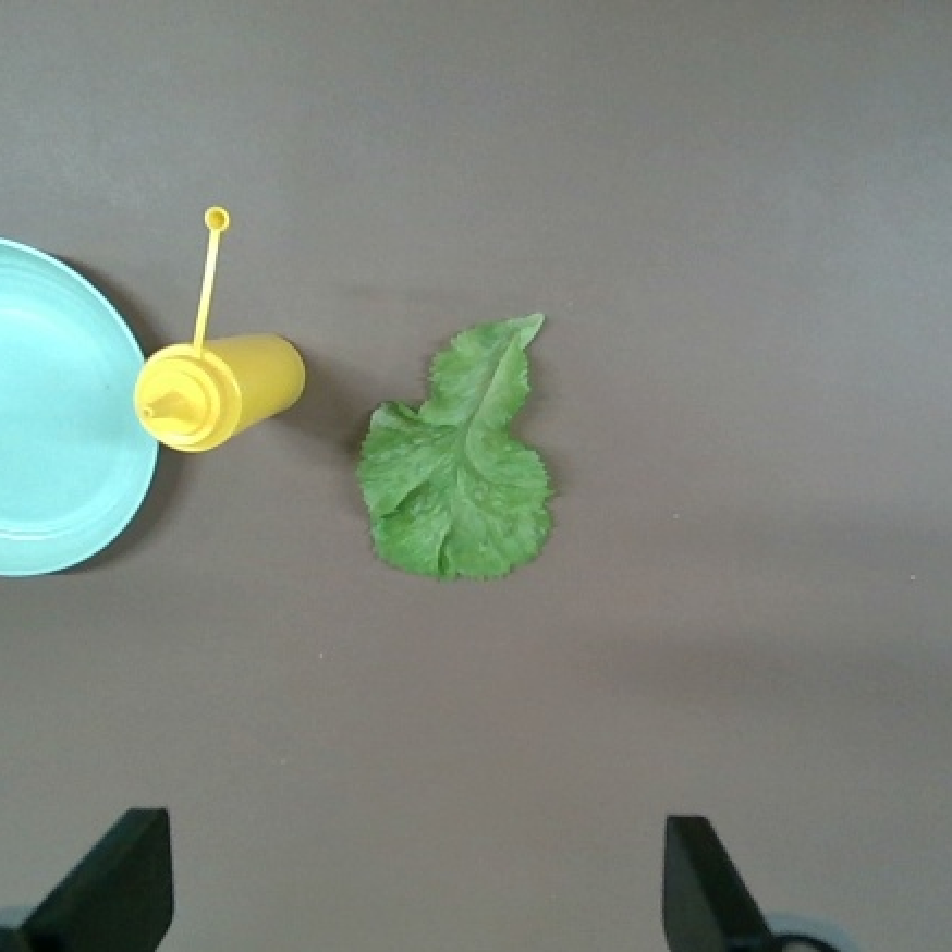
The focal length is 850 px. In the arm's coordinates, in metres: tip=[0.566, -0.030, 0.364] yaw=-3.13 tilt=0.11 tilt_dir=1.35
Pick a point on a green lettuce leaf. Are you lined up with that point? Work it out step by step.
Green lettuce leaf: at (458, 458)
Spot straight below the gripper: (470, 496)
Gap right in the picture ≈ -0.007 m
Gap up in the picture ≈ 0.024 m
Picture right, in the arm's axes = (cos(yaw), sin(yaw)) = (cos(-3.13), sin(-3.13)) = (-1.000, -0.012)
Picture up, in the arm's axes = (-sin(yaw), cos(yaw)) = (0.012, -1.000)
Move = gap right · picture right + gap up · picture up = -0.007 · (-1.000, -0.012) + 0.024 · (0.012, -1.000) = (0.007, -0.024) m
Target = tip + move = (0.566, -0.030) + (0.007, -0.024) = (0.573, -0.054) m
Distance to move = √(0.007² + (-0.024)²) = 0.025 m
Lined up (within 0.02 m)? 0.025 ≥ 0.02, so no
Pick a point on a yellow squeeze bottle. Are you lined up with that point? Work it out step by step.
Yellow squeeze bottle: at (225, 391)
Spot straight below the gripper: (470, 496)
Gap right in the picture ≈ -0.103 m
Gap up in the picture ≈ 0.073 m
Picture right, in the arm's axes = (cos(yaw), sin(yaw)) = (cos(-3.13), sin(-3.13)) = (-1.000, -0.012)
Picture up, in the arm's axes = (-sin(yaw), cos(yaw)) = (0.012, -1.000)
Move = gap right · picture right + gap up · picture up = -0.103 · (-1.000, -0.012) + 0.073 · (0.012, -1.000) = (0.104, -0.072) m
Target = tip + move = (0.566, -0.030) + (0.104, -0.072) = (0.670, -0.102) m
Distance to move = √(0.104² + (-0.072)²) = 0.126 m
Lined up (within 0.02 m)? 0.126 ≥ 0.02, so no
